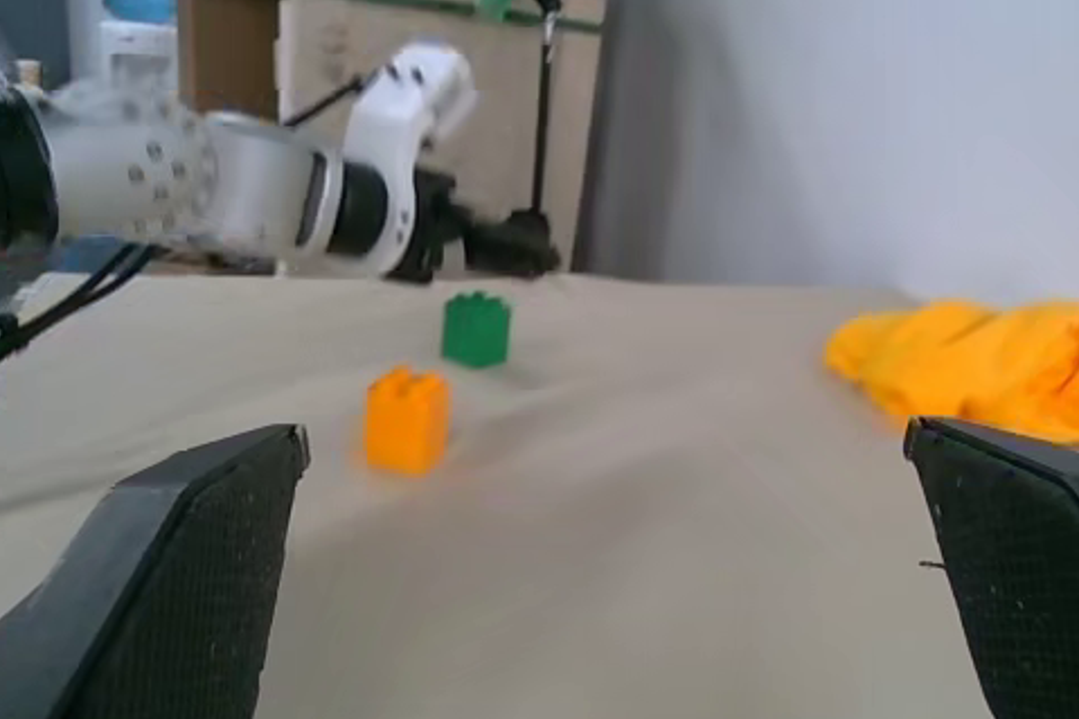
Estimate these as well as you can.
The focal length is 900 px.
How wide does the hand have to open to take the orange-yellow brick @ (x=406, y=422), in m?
The physical width of the orange-yellow brick @ (x=406, y=422) comes out to 0.039 m.
